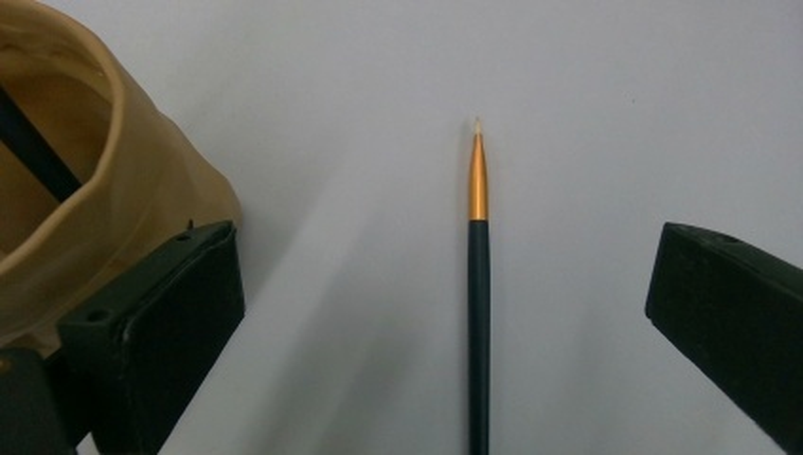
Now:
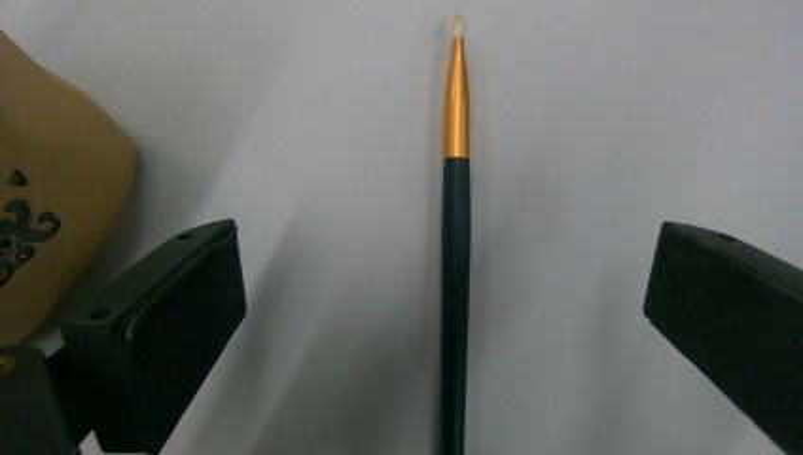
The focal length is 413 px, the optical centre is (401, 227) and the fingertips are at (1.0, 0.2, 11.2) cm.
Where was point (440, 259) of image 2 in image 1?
[466, 296]
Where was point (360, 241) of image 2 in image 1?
[400, 283]
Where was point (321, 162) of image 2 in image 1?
[372, 222]
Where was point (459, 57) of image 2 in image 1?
[479, 148]
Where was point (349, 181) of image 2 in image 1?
[394, 237]
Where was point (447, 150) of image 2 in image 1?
[471, 214]
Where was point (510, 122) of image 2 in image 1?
[519, 194]
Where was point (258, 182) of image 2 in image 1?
[326, 237]
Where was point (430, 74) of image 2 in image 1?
[457, 160]
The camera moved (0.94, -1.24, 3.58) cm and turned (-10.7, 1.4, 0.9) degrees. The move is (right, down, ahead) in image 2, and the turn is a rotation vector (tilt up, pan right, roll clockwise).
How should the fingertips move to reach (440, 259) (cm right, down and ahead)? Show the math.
In image 1: (466, 296)
Lens distortion: small
Without the rotation = (466, 296) rotated by (10.7, -1.4, -0.9) degrees = (455, 217)
Shift in y = 217 - 259 = -42 px
Pixels from centre = 217 - 227 = -10 px
Depth = (focal length × move down - pixels from centre × move ahead) / shift = (413 × (-1.24) - (-10) × 3.58) / (-42) = (-512.12 - (-35.8)) / (-42) = -476.32 / (-42) = 11.3 cm
Right of the camera = (x - centre x) × depth / focal length = (440 - 401) × 11.3 / 413 = 1.1 cm
Down from the camera = (y - centre y) × depth / focal length = (259 - 227) × 11.3 / 413 = 0.9 cm
From the fingertips = (right, down, depth) - fingertips = (1.1, 0.9, 11.3) - (1.0, 0.2, 11.2) = (0.1, 0.7, 0.1) cm
Between the fingers? yes
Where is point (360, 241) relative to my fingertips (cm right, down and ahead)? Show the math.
In image 1: (400, 283)
Lens distortion: small
Without the rotation = (400, 283) rotated by (10.7, -1.4, -0.9) degrees = (390, 206)
Shift in y = 206 - 241 = -35 px
Pixels from centre = 206 - 227 = -21 px
Depth = (focal length × move down - pixels from centre × move ahead) / shift = (413 × (-1.24) - (-21) × 3.58) / (-35) = (-512.12 - (-75.18)) / (-35) = -436.94 / (-35) = 12.5 cm
Right of the camera = (x - centre x) × depth / focal length = (360 - 401) × 12.5 / 413 = -1.2 cm
Down from the camera = (y - centre y) × depth / focal length = (241 - 227) × 12.5 / 413 = 0.4 cm
From the fingertips = (right, down, depth) - fingertips = (-1.2, 0.4, 12.5) - (1.0, 0.2, 11.2) = (-2.2, 0.2, 1.3) cm
Between the fingers? maybe
